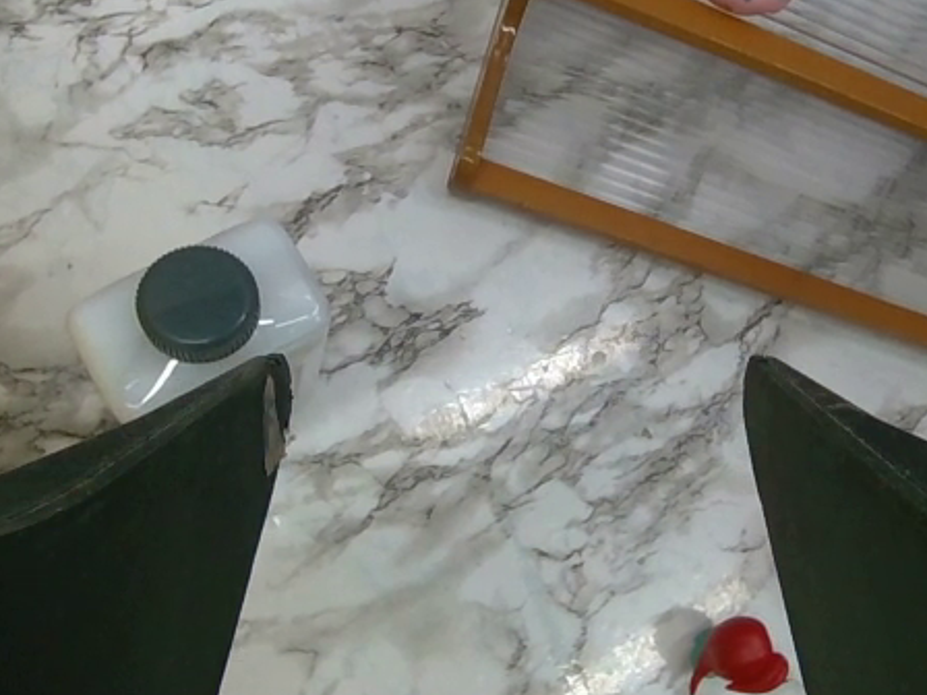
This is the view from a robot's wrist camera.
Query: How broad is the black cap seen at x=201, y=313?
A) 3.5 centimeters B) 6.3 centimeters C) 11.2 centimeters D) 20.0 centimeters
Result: A)
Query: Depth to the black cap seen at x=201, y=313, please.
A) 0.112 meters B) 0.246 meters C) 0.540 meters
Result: B)
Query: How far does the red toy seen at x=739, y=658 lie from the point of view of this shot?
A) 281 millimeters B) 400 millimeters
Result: B)
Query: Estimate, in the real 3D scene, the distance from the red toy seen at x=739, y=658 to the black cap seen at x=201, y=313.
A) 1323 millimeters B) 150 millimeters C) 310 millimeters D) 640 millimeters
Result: C)
